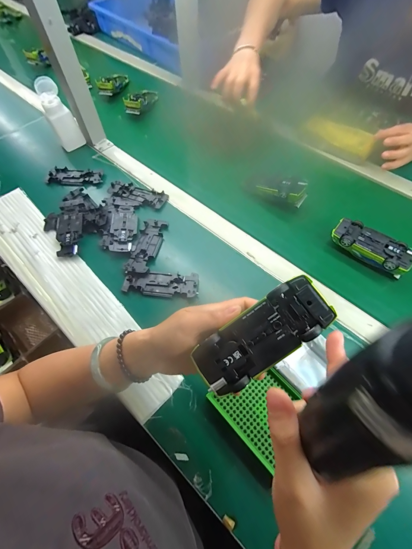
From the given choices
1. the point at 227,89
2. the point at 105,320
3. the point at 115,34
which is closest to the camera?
the point at 105,320

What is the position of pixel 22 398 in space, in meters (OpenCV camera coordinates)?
(-0.221, 0.149, 0.305)

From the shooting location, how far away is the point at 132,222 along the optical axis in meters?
0.488

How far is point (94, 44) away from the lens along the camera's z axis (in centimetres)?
95.8

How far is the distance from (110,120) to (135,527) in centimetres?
93.7

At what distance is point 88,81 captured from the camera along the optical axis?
75.3cm

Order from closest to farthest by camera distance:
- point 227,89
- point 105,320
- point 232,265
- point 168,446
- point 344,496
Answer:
point 344,496, point 168,446, point 105,320, point 232,265, point 227,89

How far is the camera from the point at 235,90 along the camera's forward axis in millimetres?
527

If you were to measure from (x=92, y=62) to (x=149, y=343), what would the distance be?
4.282 ft

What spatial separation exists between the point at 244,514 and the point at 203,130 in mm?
829

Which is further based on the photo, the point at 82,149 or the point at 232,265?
the point at 82,149

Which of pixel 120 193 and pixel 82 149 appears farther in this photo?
pixel 82 149

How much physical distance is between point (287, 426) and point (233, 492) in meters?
0.220

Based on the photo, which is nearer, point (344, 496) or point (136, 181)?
point (344, 496)

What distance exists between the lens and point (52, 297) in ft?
1.387

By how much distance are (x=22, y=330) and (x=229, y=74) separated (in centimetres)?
76.2

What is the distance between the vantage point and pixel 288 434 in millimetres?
150

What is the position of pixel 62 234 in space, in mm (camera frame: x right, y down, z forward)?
(-263, -74, 467)

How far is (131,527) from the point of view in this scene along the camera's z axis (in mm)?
199

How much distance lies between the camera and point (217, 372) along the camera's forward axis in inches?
9.14

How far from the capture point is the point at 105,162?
591 millimetres

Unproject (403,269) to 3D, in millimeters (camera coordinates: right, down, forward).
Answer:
(322, -8, 414)

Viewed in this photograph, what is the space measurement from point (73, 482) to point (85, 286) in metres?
0.287
